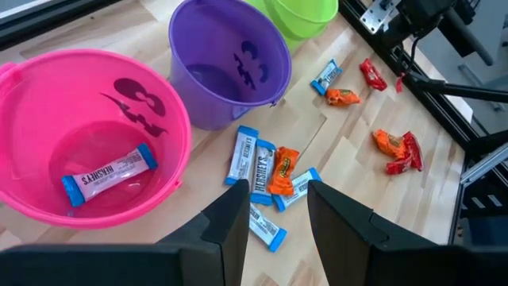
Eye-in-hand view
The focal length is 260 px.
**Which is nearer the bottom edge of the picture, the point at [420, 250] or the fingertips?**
the point at [420, 250]

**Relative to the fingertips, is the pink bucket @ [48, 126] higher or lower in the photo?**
higher

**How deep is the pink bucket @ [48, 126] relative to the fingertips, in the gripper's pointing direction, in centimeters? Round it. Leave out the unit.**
15

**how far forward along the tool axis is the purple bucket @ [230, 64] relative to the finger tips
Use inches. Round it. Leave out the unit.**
12

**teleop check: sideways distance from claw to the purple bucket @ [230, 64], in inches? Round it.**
left 2

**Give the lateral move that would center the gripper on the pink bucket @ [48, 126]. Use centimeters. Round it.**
left 22

